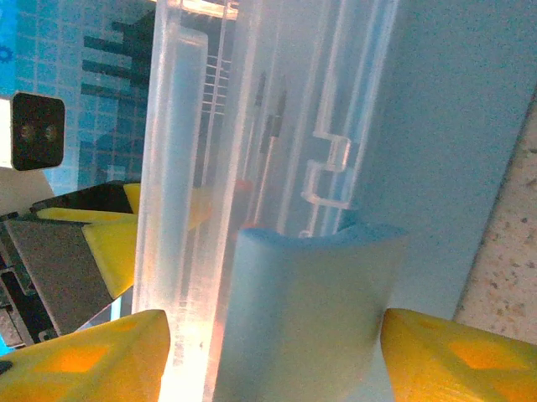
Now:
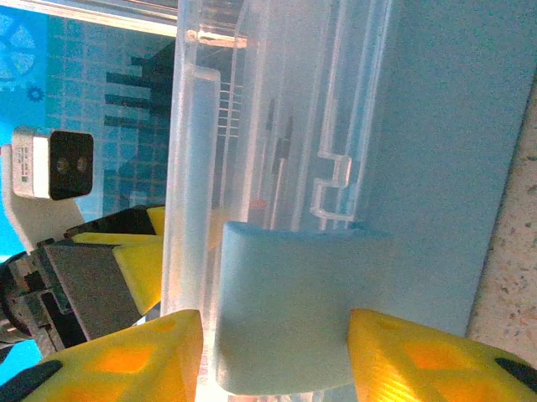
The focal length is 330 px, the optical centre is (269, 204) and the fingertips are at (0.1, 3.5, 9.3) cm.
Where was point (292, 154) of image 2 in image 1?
[284, 132]
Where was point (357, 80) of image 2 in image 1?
[361, 53]
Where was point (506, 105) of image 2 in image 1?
[511, 96]
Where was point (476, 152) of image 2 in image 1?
[477, 143]
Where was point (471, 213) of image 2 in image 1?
[469, 206]
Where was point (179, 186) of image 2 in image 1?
[156, 161]
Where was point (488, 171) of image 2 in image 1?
[488, 163]
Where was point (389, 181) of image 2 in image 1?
[387, 167]
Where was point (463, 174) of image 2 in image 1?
[463, 165]
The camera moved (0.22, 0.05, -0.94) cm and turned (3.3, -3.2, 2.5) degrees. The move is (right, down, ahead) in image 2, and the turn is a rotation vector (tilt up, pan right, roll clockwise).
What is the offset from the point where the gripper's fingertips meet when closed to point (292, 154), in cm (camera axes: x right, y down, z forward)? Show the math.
Same point in image 1: (284, 132)
Lens distortion: small
With the camera's turn undone = (284, 132) rotated by (-3.3, 3.2, -2.5) degrees = (300, 150)
Disparity in x = 300 - 292 = 8 px, too small to triangulate
Estimated depth ≈ 9.9 cm
Right of the camera = (x - centre x) × depth / focal length = (292 - 269) × 9.9 / 330 = 0.7 cm
Down from the camera = (y - centre y) × depth / focal length = (154 - 204) × 9.9 / 330 = -1.5 cm
From the fingertips = (right, down, depth) - fingertips = (0.7, -1.5, 9.9) - (0.1, 3.5, 9.3) = (0.6, -5.0, 0.6) cm
Is that point where the fingertips would close? no
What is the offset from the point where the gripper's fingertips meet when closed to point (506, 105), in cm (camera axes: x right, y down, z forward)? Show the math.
Same point in image 1: (511, 96)
Lens distortion: small
With the camera's turn undone = (511, 96) rotated by (-3.3, 3.2, -2.5) degrees = (531, 101)
Disparity in x = 531 - 506 = 25 px
Pixels from centre = 531 - 269 = 262 px
Depth = (focal length × move right - pixels from centre × move ahead) / disparity = (330 × 0.22 - 262 × (-0.94)) / 25 = (72.6 - (-246.28)) / 25 = 318.88 / 25 = 12.8 cm
Right of the camera = (x - centre x) × depth / focal length = (506 - 269) × 12.8 / 330 = 9.2 cm
Down from the camera = (y - centre y) × depth / focal length = (105 - 204) × 12.8 / 330 = -3.8 cm
From the fingertips = (right, down, depth) - fingertips = (9.2, -3.8, 12.8) - (0.1, 3.5, 9.3) = (9.1, -7.3, 3.5) cm
Is that point where the fingertips would close? no
